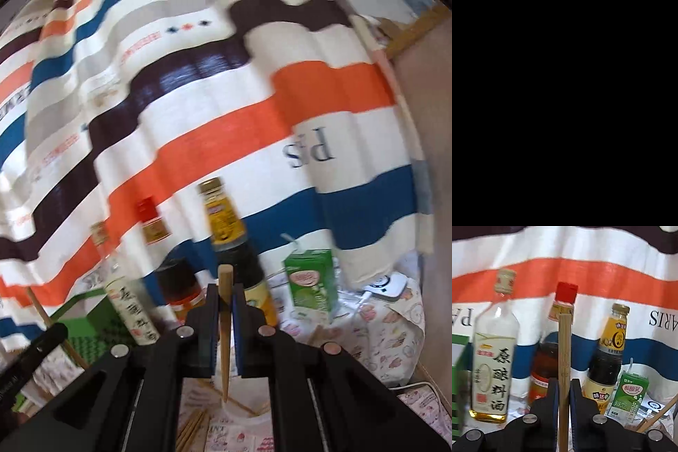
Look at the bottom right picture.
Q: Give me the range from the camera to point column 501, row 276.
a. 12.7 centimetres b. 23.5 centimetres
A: b
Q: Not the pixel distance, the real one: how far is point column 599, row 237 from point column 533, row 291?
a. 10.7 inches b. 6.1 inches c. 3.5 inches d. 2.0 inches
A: b
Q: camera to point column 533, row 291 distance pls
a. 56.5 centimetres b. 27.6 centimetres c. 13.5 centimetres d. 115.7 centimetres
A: b
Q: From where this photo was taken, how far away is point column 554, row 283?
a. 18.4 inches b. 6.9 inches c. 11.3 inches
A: c
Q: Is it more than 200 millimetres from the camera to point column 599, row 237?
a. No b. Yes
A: b
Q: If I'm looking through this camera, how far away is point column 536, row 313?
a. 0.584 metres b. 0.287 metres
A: b
